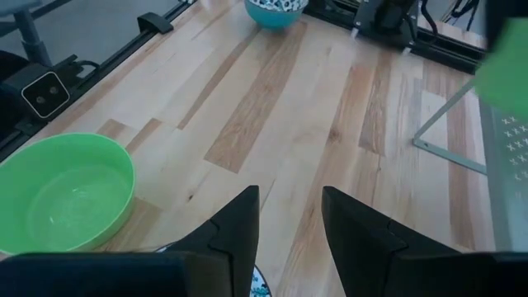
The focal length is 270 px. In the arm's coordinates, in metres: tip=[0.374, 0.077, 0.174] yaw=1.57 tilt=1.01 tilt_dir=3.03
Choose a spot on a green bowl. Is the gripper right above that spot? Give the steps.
Green bowl: pixel (68, 177)
Spot straight below the gripper: (241, 283)
Offset right in the picture ≈ -0.191 m
Offset up in the picture ≈ 0.095 m
Picture right, in the arm's axes = (cos(yaw), sin(yaw)) = (cos(1.57), sin(1.57)) = (0.001, 1.000)
Picture up, in the arm's axes = (-sin(yaw), cos(yaw)) = (-1.000, 0.001)
Move = offset right × picture right + offset up × picture up = -0.191 × (0.001, 1.000) + 0.095 × (-1.000, 0.001) = (-0.095, -0.191) m
Goal = tip + move = (0.374, 0.077) + (-0.095, -0.191) = (0.279, -0.114) m
Distance to move = √((-0.095)² + (-0.191)²) = 0.213 m
Lined up (within 0.02 m)? 0.213 ≥ 0.02, so no
